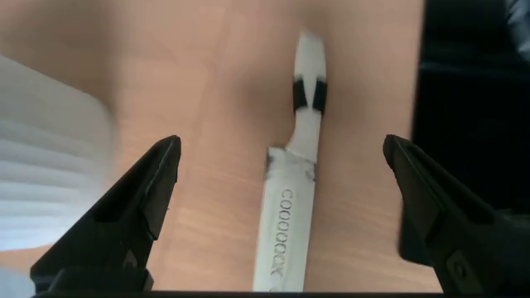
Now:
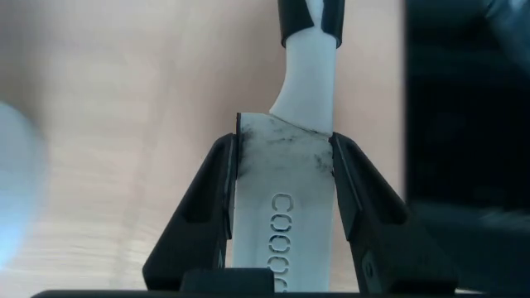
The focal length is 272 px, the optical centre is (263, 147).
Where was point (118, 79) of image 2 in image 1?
[172, 78]
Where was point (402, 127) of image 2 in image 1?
[411, 123]
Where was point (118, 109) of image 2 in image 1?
[172, 103]
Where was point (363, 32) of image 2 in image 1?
[382, 37]
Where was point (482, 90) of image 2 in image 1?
[493, 92]
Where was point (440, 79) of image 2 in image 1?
[453, 80]
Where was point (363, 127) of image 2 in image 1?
[375, 123]
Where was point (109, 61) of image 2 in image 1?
[166, 63]
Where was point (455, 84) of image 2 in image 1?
[466, 85]
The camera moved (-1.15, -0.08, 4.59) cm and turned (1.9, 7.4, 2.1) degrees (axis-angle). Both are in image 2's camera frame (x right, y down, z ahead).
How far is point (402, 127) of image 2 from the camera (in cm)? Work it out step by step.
Match in image 1: (411, 123)
Lens distortion: small
Without the rotation = (411, 123) rotated by (-1.9, -7.4, -2.1) degrees = (367, 129)
Parallax in x = 367 - 402 = -35 px
Pixels from centre = 367 - 263 = 104 px
Depth = (focal length · move right - pixels from centre · move ahead) / parallax = (272 · (-1.15) - 104 · 4.59) / (-35) = (-312.8 - 477.36) / (-35) = -790.16 / (-35) = 22.6 cm
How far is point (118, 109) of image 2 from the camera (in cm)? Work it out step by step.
Match in image 1: (172, 103)
Lens distortion: small
Without the rotation = (172, 103) rotated by (-1.9, -7.4, -2.1) degrees = (130, 114)
Parallax in x = 130 - 118 = 12 px
Pixels from centre = 130 - 263 = -133 px
Depth = (focal length · move right - pixels from centre · move ahead) / parallax = (272 · (-1.15) - (-133) · 4.59) / 12 = (-312.8 - (-610.47)) / 12 = 297.67 / 12 = 24.8 cm
